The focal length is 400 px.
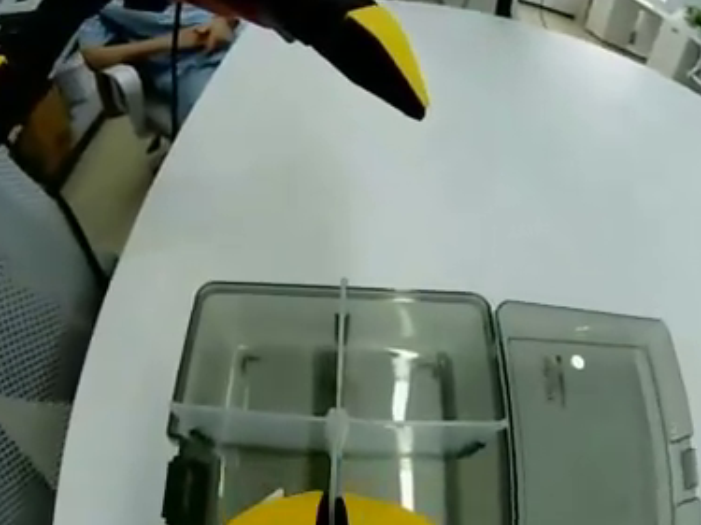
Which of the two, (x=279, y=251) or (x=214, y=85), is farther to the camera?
(x=214, y=85)

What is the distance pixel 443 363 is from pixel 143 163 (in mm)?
1560

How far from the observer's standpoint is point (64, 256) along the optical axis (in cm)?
18.3

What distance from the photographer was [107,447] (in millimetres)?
143

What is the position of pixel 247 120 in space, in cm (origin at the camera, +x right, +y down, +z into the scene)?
(-8.1, -11.7, 29.9)

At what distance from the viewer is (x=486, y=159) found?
0.279 meters

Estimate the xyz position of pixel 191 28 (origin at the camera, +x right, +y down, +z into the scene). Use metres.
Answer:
(-0.406, -0.641, 0.866)

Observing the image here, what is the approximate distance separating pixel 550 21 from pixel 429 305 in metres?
4.636

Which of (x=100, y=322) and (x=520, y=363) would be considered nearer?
(x=520, y=363)

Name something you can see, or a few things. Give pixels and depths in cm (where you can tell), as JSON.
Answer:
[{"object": "open plastic box", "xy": [258, 352], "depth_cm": 17.7}, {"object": "thin clear divider", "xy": [341, 368]}]

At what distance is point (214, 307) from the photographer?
144 mm

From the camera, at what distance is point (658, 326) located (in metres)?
0.161

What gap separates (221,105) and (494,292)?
10.54 inches

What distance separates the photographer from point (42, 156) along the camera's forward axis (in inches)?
46.20

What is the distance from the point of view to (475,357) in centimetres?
14.9

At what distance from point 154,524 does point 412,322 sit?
0.140 metres

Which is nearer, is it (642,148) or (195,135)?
(195,135)

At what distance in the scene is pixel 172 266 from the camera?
0.682 feet
